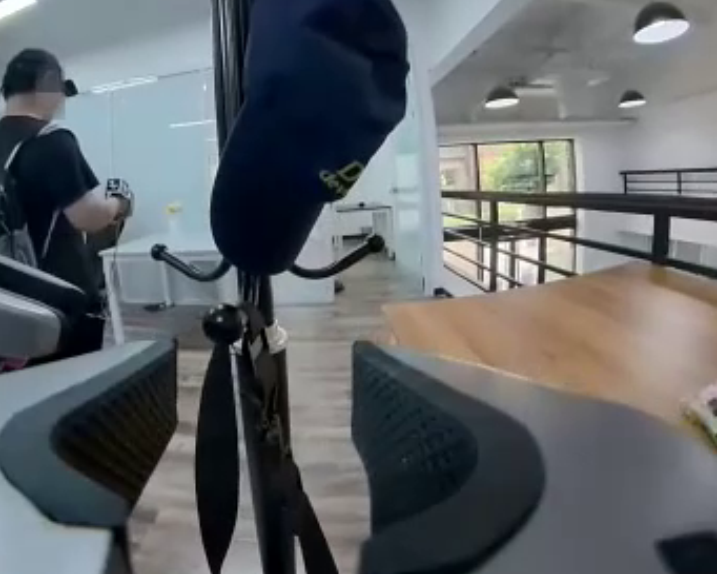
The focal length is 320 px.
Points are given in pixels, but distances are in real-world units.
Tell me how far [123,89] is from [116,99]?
0.13 meters

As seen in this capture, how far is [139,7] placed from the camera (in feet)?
5.70

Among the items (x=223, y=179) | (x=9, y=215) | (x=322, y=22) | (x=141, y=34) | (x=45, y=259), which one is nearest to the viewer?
(x=322, y=22)

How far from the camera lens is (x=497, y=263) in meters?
2.43

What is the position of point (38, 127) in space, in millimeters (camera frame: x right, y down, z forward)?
(-922, -421, 541)

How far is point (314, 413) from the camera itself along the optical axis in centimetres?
165.7

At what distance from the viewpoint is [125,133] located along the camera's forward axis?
2.26 meters

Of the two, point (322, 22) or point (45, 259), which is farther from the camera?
point (45, 259)

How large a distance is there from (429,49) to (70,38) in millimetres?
3823

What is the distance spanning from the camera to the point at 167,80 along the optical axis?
221.5 cm

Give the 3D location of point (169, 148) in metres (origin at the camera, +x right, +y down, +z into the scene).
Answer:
(-1.732, -1.245, 2.392)

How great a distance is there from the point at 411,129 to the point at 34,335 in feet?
10.25

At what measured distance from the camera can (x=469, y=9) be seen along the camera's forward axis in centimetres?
167.2

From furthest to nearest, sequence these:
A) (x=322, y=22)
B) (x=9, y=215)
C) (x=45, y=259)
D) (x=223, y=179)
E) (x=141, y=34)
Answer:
(x=141, y=34) > (x=45, y=259) > (x=9, y=215) > (x=223, y=179) > (x=322, y=22)

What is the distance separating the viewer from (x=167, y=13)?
1.91 metres

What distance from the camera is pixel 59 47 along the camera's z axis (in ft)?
5.89

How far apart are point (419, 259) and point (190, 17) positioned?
3321mm

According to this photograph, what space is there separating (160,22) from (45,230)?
9.675ft

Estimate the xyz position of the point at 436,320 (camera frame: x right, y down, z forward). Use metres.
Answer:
(0.194, 0.086, 0.844)

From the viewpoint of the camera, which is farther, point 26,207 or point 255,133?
point 26,207

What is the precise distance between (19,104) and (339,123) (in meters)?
1.20

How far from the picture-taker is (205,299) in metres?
2.63

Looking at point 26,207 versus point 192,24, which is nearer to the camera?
point 26,207
